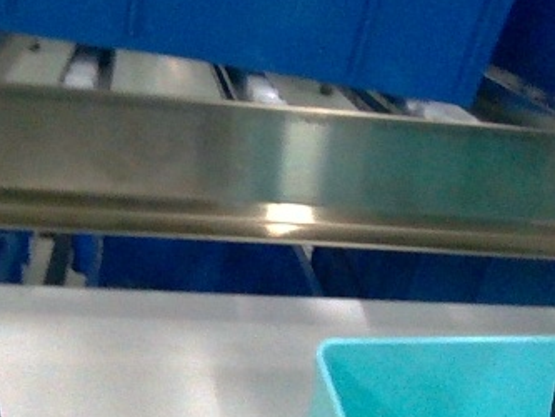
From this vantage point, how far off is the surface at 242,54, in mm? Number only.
573
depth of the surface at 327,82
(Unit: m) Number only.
0.598
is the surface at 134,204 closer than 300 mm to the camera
No.
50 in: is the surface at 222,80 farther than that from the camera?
No.
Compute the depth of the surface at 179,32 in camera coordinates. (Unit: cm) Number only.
55.6
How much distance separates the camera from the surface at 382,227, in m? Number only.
0.487
